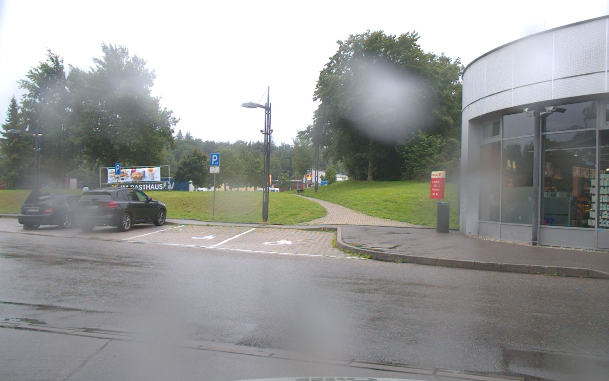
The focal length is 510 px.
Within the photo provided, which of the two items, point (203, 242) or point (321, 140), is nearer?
point (203, 242)

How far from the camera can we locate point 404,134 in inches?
1719

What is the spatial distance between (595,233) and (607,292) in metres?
5.25

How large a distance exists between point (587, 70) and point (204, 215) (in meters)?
20.0

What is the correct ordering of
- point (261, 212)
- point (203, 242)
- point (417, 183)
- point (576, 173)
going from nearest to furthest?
1. point (203, 242)
2. point (576, 173)
3. point (261, 212)
4. point (417, 183)

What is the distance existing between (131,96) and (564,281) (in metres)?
47.1

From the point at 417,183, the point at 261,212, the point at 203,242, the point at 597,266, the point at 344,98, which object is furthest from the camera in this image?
the point at 344,98

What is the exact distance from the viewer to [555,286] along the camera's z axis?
8436 mm

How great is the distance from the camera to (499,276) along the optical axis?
9.44m

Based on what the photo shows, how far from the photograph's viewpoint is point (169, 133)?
53976mm

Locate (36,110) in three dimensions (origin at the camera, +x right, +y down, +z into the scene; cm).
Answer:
(-2647, -704, 4955)

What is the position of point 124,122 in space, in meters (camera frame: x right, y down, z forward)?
(-18.42, -6.16, 51.01)

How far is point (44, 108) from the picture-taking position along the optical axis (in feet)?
163

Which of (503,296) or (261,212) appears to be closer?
(503,296)

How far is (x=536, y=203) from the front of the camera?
546 inches

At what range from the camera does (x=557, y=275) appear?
9.51m

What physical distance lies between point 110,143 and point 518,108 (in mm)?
49529

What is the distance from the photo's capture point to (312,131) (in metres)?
44.3

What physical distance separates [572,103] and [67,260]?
13161 millimetres

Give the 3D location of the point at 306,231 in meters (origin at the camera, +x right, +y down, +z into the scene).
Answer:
(-0.10, 1.56, 19.05)

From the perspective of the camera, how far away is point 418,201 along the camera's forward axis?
2890 cm

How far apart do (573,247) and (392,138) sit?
35.4 m

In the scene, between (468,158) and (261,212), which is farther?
(261,212)
